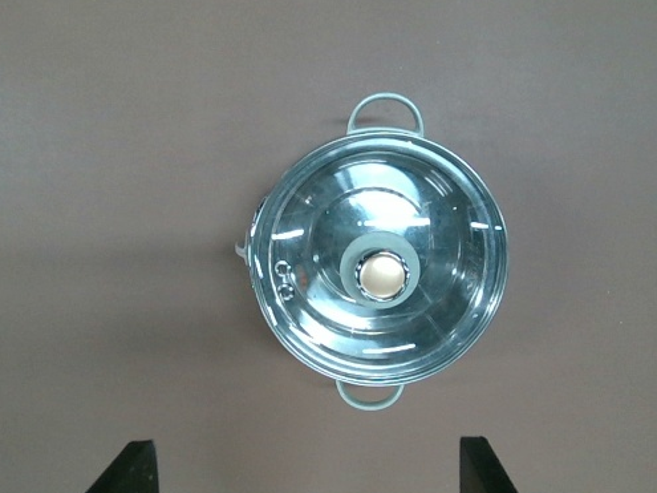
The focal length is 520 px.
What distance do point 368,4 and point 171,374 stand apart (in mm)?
488

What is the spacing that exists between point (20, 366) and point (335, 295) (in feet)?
1.339

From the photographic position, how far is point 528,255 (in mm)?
598

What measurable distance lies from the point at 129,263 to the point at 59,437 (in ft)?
0.811

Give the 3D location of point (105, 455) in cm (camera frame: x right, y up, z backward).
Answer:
(-28.3, -26.5, -64.9)

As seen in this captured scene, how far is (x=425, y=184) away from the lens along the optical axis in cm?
53.7

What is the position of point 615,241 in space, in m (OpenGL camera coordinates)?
(0.338, 0.006, -0.592)

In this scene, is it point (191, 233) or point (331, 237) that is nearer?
point (331, 237)

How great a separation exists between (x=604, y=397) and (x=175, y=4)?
68.5 cm

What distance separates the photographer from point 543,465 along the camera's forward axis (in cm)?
63.5

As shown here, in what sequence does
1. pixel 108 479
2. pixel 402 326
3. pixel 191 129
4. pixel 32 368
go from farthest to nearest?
pixel 32 368 > pixel 191 129 > pixel 402 326 > pixel 108 479

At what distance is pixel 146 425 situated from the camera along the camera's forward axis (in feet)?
2.111

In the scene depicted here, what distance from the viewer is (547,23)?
561mm

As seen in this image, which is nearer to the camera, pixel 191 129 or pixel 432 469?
pixel 191 129

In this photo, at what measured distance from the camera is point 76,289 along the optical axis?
622 mm

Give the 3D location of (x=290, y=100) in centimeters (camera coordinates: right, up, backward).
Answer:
(-4.3, 16.4, -58.3)

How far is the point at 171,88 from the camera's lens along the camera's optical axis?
0.586m

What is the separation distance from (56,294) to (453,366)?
1.604ft

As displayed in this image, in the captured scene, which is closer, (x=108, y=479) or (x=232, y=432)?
(x=108, y=479)

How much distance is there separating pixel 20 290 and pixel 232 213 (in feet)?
0.908

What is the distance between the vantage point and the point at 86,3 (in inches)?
22.69

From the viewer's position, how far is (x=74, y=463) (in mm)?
654

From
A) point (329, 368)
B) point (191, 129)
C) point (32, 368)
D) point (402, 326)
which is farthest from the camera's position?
point (32, 368)
